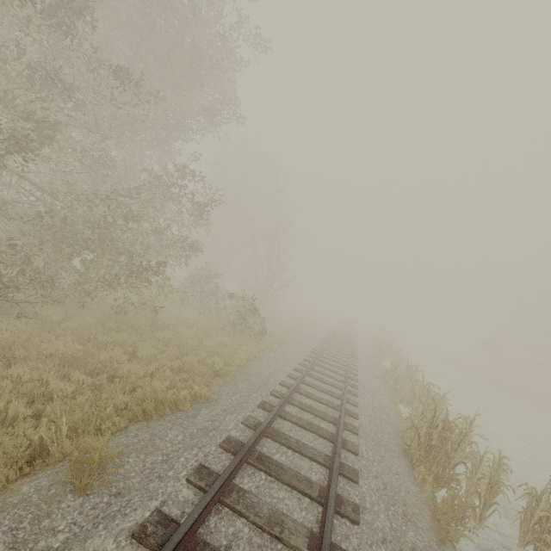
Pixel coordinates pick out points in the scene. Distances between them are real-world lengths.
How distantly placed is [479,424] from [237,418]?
623 inches

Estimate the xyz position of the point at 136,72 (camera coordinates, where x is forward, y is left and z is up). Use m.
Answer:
(11.69, 5.90, 8.60)

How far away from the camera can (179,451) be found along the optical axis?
464 centimetres

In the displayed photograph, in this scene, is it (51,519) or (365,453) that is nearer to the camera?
(51,519)

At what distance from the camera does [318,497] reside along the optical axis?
14.4 feet

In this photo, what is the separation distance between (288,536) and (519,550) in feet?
20.3

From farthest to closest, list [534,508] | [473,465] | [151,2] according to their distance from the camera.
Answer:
[151,2] > [473,465] > [534,508]

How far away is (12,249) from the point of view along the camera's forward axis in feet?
27.3

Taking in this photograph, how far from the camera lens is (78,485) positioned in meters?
3.41

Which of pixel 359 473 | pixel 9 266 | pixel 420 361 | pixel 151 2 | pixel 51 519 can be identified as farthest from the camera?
pixel 420 361

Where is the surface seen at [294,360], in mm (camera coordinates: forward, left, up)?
(12117, -814, -3730)

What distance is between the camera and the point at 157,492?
3.63m

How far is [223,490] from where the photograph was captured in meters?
3.91

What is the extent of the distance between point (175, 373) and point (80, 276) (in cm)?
605

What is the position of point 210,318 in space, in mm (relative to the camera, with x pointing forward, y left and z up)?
(15164, 3578, -2346)

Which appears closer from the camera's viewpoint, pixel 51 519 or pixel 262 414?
pixel 51 519

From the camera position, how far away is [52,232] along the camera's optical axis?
995 centimetres

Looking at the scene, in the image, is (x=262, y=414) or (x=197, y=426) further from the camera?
(x=262, y=414)

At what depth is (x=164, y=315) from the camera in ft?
43.5

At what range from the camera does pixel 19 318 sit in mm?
8086
